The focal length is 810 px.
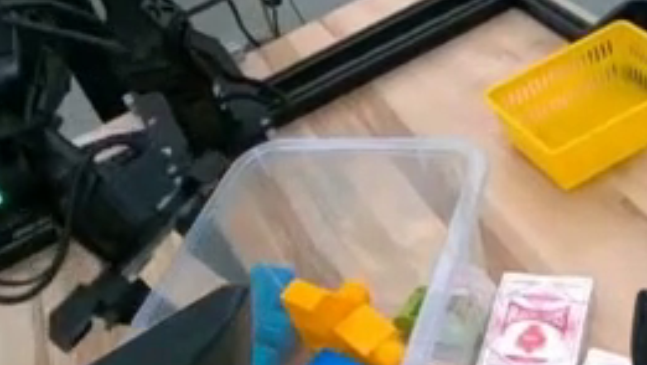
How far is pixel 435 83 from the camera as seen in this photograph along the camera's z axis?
83.8cm

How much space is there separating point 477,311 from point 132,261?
0.248 metres

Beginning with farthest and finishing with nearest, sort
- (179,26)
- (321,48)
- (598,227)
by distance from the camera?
(321,48) > (179,26) > (598,227)

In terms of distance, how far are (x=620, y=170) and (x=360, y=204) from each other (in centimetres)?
22.8

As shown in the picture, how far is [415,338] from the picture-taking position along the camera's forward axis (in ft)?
1.365

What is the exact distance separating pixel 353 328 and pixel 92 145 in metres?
0.459

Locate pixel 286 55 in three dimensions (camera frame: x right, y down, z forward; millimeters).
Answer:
(-43, -151, 969)

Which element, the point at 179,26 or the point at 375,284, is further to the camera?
the point at 179,26

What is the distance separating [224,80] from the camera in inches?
33.94

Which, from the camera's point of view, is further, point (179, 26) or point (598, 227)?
point (179, 26)

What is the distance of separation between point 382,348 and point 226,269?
0.124m

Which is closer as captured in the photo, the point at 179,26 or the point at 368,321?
the point at 368,321

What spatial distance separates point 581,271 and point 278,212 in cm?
23.3

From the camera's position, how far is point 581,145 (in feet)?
2.064

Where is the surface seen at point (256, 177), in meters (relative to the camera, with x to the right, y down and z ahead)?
(-0.048, -0.004, 0.594)

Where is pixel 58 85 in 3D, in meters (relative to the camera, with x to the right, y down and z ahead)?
(-0.190, -0.069, 0.592)

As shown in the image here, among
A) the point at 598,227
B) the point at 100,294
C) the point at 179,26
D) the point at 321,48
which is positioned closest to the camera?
the point at 100,294

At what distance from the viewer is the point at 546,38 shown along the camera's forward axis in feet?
2.724

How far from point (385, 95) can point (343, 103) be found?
1.87 inches

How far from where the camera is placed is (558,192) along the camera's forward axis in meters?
0.666

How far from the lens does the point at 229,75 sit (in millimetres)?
863

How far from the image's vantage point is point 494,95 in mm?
700

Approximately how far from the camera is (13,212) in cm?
55.2
